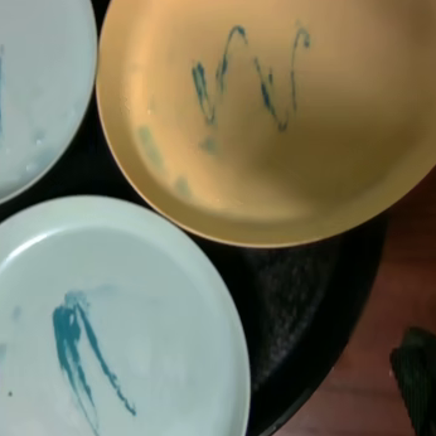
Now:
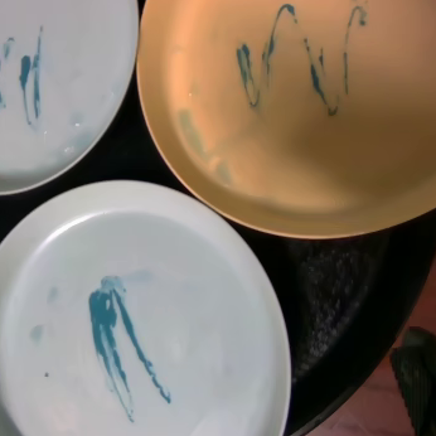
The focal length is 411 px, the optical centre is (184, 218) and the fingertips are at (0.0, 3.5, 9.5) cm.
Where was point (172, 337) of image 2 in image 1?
[135, 350]
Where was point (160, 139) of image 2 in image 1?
[120, 154]
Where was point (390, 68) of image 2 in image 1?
[333, 86]
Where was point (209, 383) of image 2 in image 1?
[173, 394]
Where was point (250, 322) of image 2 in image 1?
[211, 332]
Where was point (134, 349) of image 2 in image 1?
[98, 363]
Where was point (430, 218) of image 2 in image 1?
[375, 226]
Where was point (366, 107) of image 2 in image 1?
[313, 122]
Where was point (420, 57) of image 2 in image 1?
[360, 75]
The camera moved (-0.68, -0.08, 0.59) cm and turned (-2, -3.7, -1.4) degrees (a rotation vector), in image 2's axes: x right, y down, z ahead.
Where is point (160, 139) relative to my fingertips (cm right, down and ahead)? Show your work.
In image 1: (120, 154)
Lens distortion: small
With the camera's turn undone = (120, 154) rotated by (2, 3.7, 1.4) degrees = (148, 139)
Shift in x = 148 - 160 = -12 px
Pixels from centre = 148 - 184 = -36 px
Depth = (focal length · move right - pixels from centre · move ahead) / shift = (411 · (-0.68) - (-36) · 0.59) / (-12) = (-279.48 - (-21.24)) / (-12) = -258.24 / (-12) = 21.5 cm
Right of the camera = (x - centre x) · depth / focal length = (160 - 184) · 21.5 / 411 = -1.3 cm
Down from the camera = (y - centre y) · depth / focal length = (139 - 218) · 21.5 / 411 = -4.1 cm
From the fingertips = (right, down, depth) - fingertips = (-1.3, -4.1, 21.5) - (0.0, 3.5, 9.5) = (-1.3, -7.6, 12.0) cm
Between the fingers? no
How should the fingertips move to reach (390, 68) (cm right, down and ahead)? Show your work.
In image 1: (333, 86)
Lens distortion: small
With the camera's turn undone = (333, 86) rotated by (2, 3.7, 1.4) degrees = (369, 70)
Shift in x = 369 - 390 = -21 px
Pixels from centre = 369 - 184 = 185 px
Depth = (focal length · move right - pixels from centre · move ahead) / shift = (411 · (-0.68) - 185 · 0.59) / (-21) = (-279.48 - 109.15) / (-21) = -388.63 / (-21) = 18.5 cm
Right of the camera = (x - centre x) · depth / focal length = (390 - 184) · 18.5 / 411 = 9.3 cm
Down from the camera = (y - centre y) · depth / focal length = (68 - 218) · 18.5 / 411 = -6.8 cm
From the fingertips = (right, down, depth) - fingertips = (9.3, -6.8, 18.5) - (0.0, 3.5, 9.5) = (9.3, -10.3, 9.0) cm
Between the fingers? no
